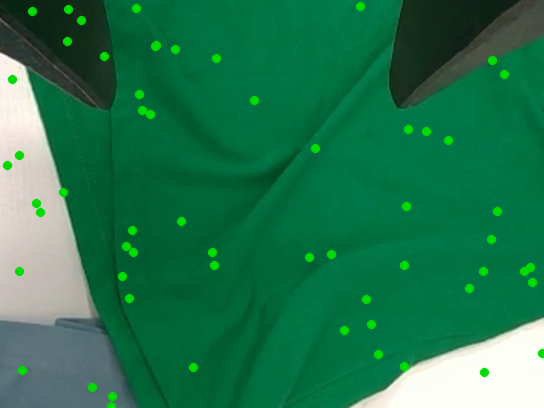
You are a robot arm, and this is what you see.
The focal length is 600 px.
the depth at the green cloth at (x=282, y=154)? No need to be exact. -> 15 in.
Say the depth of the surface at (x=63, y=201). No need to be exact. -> 13 in.
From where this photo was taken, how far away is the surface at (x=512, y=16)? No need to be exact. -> 3 in.
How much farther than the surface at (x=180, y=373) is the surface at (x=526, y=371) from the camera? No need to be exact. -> 5 in.
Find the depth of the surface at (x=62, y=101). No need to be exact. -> 13 in.
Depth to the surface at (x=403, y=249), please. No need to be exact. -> 16 in.
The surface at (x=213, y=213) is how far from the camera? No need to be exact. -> 14 in.
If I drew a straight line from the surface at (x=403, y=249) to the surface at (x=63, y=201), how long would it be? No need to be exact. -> 9 in.
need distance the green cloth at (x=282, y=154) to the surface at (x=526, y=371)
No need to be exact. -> 10 in.
